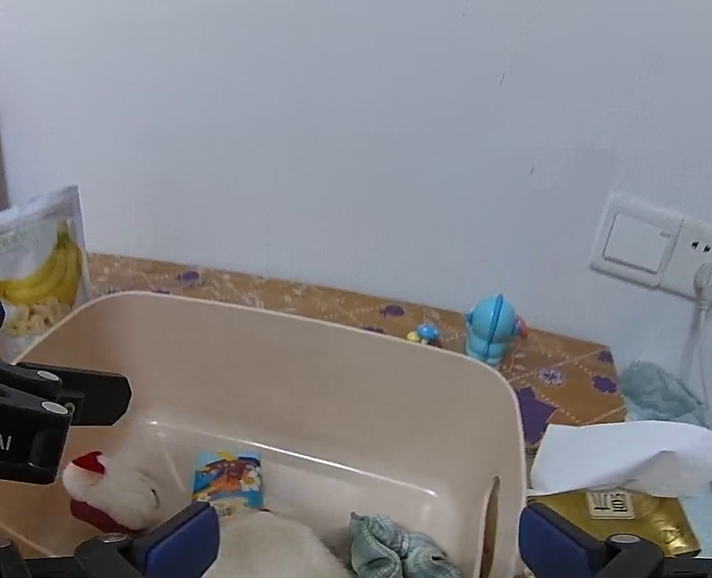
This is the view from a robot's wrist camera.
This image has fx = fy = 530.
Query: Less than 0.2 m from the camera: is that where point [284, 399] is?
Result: no
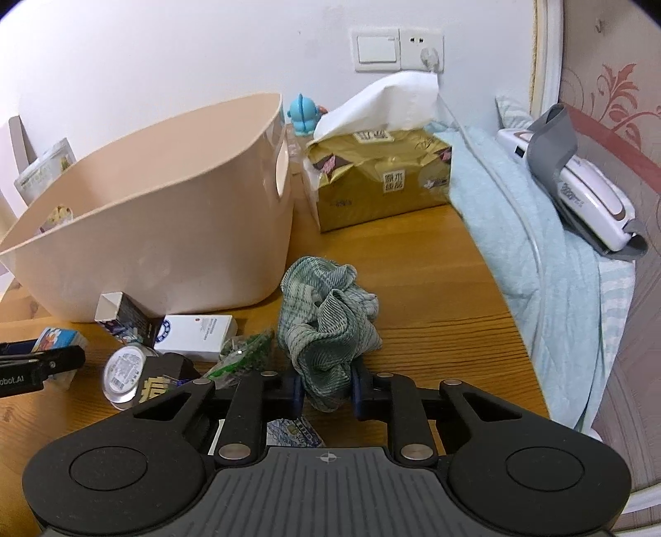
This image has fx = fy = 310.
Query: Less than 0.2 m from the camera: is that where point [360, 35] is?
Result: no
